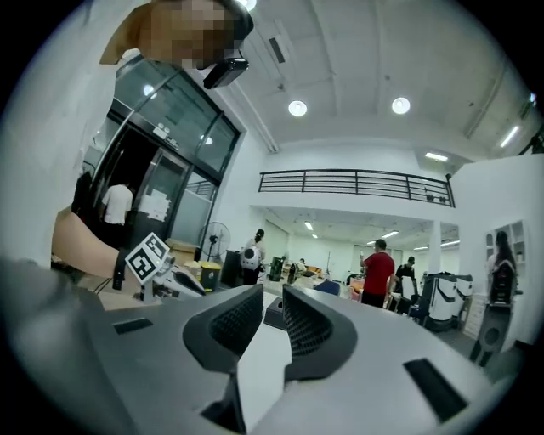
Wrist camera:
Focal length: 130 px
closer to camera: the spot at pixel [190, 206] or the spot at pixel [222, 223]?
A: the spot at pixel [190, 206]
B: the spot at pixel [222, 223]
A

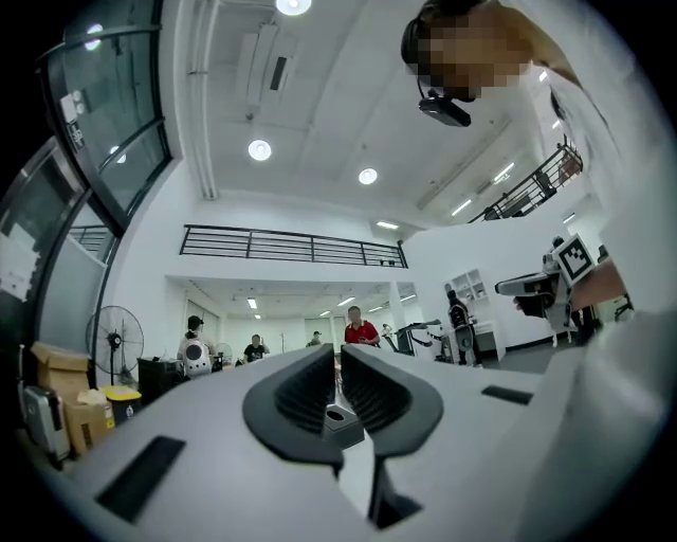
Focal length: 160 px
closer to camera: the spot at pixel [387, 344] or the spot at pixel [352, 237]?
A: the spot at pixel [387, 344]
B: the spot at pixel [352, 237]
A

